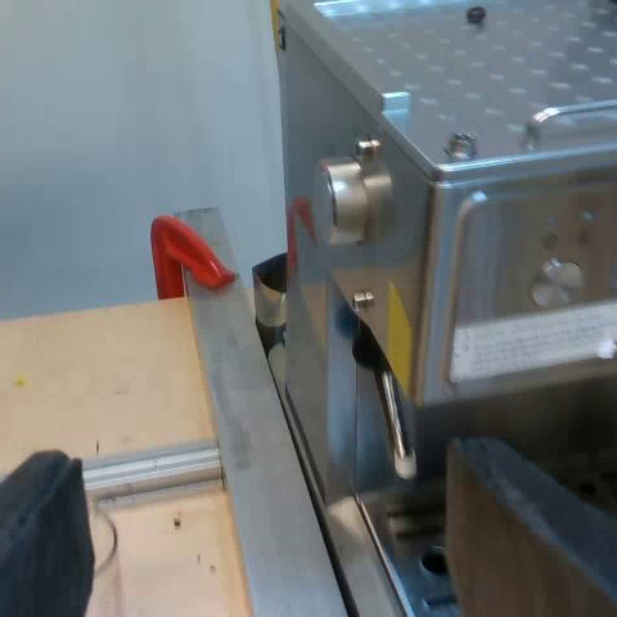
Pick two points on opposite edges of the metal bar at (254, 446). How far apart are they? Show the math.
Physical span ≈ 4.9 cm
Edge pixels: (222, 457), (290, 436)
Apparent span = √((290 - 222)² + (457 - 436)²) = 71 px
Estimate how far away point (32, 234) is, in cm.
121.3
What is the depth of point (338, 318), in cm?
41.9
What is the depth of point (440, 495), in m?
0.481
